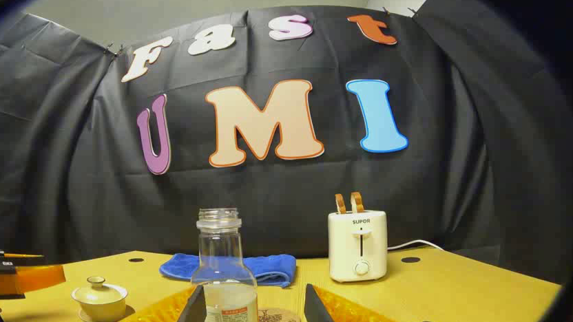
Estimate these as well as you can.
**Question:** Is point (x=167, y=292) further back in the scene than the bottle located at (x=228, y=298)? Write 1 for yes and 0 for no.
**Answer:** 1

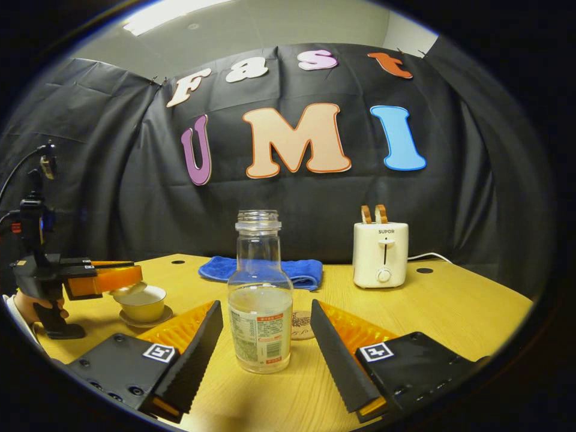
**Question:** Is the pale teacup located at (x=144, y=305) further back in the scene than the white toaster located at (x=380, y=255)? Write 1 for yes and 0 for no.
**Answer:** 0

